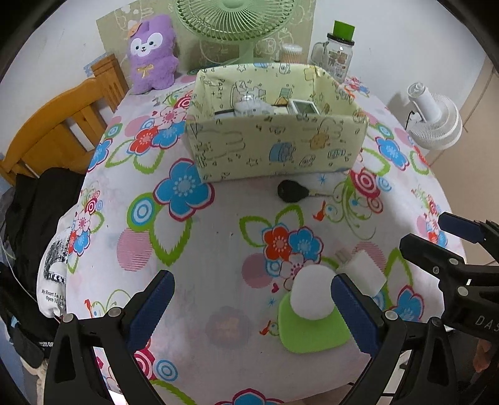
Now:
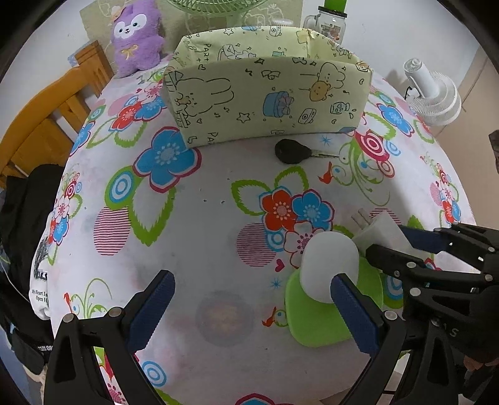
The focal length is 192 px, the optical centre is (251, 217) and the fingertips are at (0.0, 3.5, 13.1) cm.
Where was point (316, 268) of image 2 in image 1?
[303, 293]
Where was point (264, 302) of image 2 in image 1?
[261, 315]
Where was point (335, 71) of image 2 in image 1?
[334, 125]
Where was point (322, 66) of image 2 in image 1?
[322, 122]
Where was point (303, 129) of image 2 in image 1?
[303, 170]
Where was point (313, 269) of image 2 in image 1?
[300, 294]
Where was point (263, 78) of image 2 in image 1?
[271, 133]
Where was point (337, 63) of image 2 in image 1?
[336, 117]
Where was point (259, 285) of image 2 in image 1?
[258, 302]
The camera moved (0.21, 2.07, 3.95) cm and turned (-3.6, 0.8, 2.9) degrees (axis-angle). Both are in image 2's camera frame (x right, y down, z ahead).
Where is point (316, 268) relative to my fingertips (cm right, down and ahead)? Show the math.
In image 1: (303, 293)
Lens distortion: too large to triangulate
Depth by eye ~ 12.7 cm
Right of the camera ~ 4.6 cm
Down from the camera ~ 3.6 cm
Offset = (right, down, depth) - fingertips = (4.6, 3.6, 12.7) - (0.0, 3.5, 13.1) = (4.6, 0.1, -0.4) cm
Between the fingers? maybe
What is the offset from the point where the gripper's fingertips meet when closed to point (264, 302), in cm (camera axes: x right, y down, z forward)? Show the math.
In image 1: (261, 315)
Lens distortion: small
Corrected for the turn = (261, 315) rotated by (3.6, -0.8, -2.9) degrees = (263, 300)
Shift in y = 300 - 302 = -2 px, too small to triangulate
Depth by eye ~ 14.3 cm
Right of the camera ~ 1.0 cm
Down from the camera ~ 6.8 cm
Offset = (right, down, depth) - fingertips = (1.0, 6.8, 14.3) - (0.0, 3.5, 13.1) = (1.0, 3.3, 1.2) cm
Between the fingers? no
